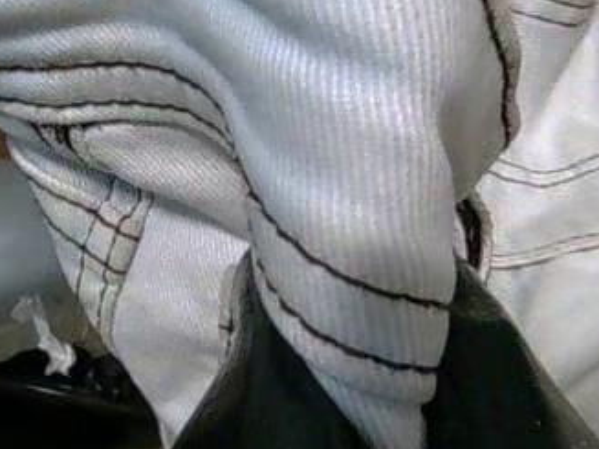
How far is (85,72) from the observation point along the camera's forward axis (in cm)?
9.0

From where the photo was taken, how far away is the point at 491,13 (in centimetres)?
6.0

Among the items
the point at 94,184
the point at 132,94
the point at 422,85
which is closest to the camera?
the point at 422,85

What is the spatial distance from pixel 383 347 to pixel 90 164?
0.199 ft

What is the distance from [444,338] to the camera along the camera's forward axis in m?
0.064

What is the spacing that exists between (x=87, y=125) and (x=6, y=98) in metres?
0.012

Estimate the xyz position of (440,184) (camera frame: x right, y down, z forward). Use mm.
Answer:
(11, -3, 59)

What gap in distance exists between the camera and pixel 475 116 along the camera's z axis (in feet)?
0.212

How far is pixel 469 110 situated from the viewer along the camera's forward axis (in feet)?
0.207

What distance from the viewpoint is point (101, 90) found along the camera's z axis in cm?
9.2

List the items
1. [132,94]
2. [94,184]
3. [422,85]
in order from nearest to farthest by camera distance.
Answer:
[422,85]
[132,94]
[94,184]

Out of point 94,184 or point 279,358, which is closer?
point 279,358

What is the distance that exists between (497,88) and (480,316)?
2.1 cm

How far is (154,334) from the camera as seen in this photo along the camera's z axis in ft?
0.375

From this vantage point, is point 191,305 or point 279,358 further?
point 191,305

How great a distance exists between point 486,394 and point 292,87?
0.030 metres

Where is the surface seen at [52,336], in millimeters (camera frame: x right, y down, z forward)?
(-109, 49, 324)

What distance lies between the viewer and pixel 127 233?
4.43 inches

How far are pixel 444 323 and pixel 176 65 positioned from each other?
0.125 ft

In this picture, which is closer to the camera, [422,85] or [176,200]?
[422,85]

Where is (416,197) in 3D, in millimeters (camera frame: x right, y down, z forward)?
(9, -2, 58)

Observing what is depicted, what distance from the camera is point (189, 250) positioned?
106 mm

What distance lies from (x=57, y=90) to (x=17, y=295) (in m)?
0.239
